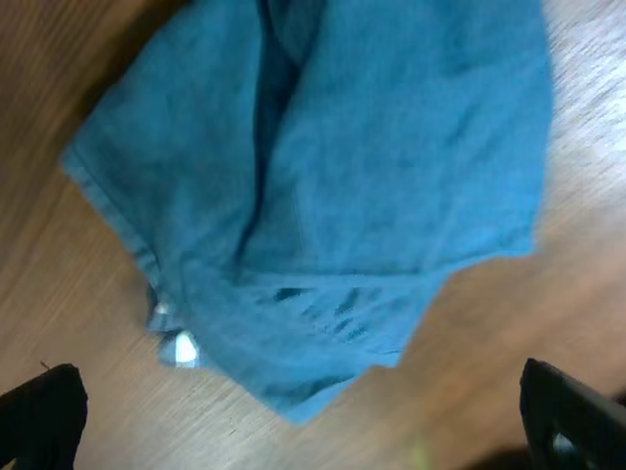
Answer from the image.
[request] i need the depth for the surface at (47,218)
(Unit: cm)
[reply] 20.0 centimeters
[request] When you look at this picture and think about how far things are from the camera, which would you say is nearer, the surface at (558,298) or the surface at (304,221)?
[reply] the surface at (304,221)
[request] From this vantage point, how far off is the surface at (363,29)? (Unit: cm)
[reply] 12.3 centimeters
[request] I'd like the distance from the camera to the surface at (335,435). (Unit: cm)
[reply] 27.7 centimeters
